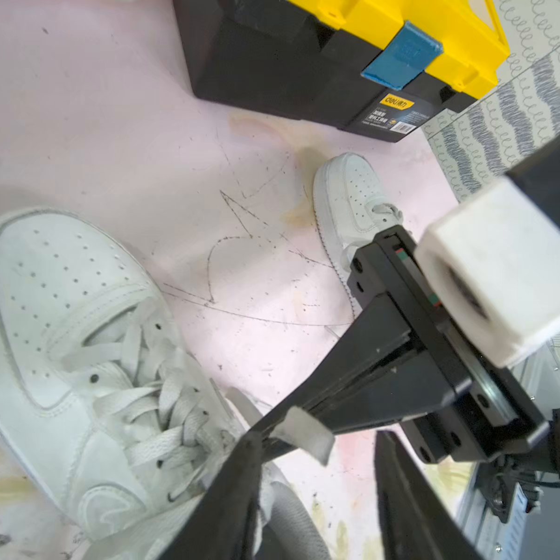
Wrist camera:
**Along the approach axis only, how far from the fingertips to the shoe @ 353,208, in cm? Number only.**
25.9

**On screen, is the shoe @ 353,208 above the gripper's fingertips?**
yes

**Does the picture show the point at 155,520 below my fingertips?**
yes

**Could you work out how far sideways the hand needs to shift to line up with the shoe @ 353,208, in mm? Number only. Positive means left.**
-37

